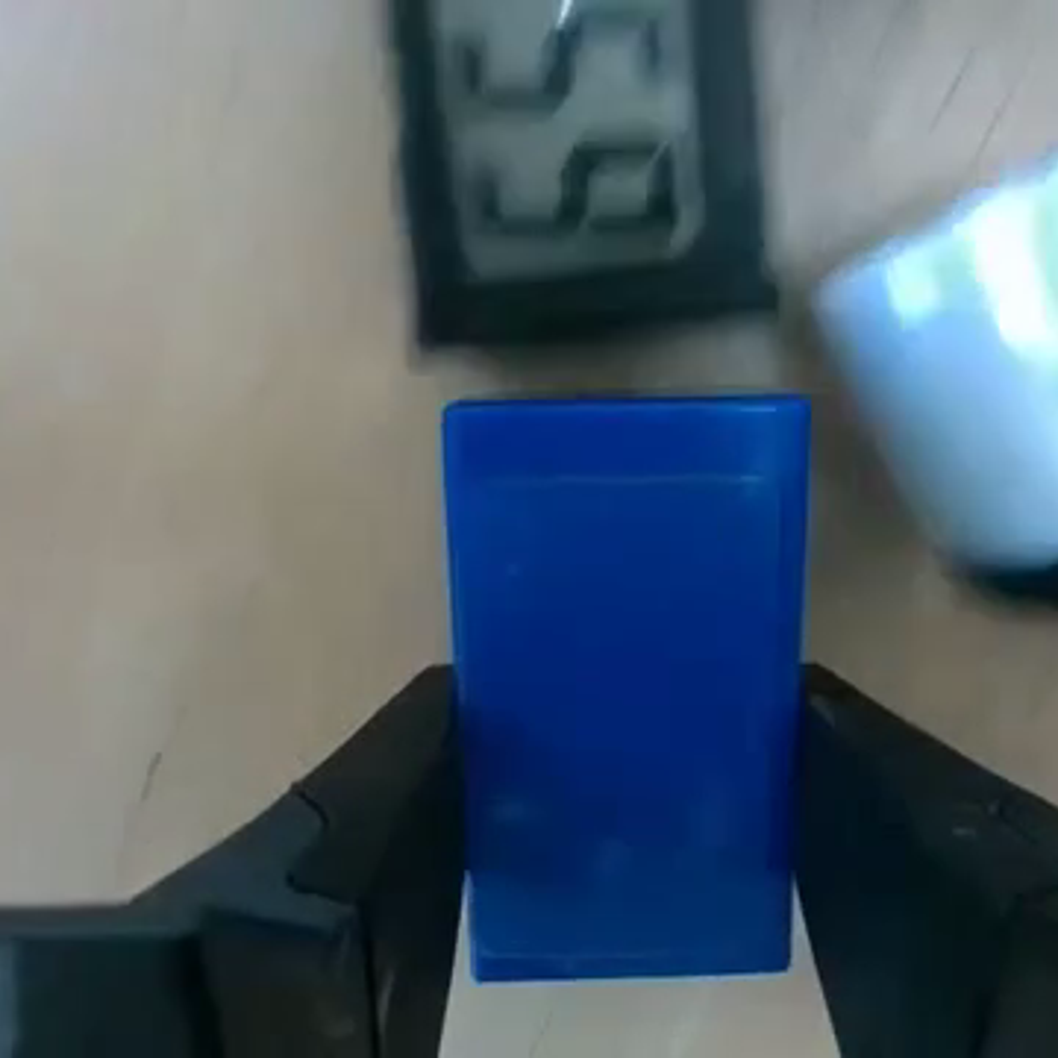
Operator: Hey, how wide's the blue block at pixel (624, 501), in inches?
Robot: The blue block at pixel (624, 501): about 1.3 in.
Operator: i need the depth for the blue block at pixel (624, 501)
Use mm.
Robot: It's 88 mm away.
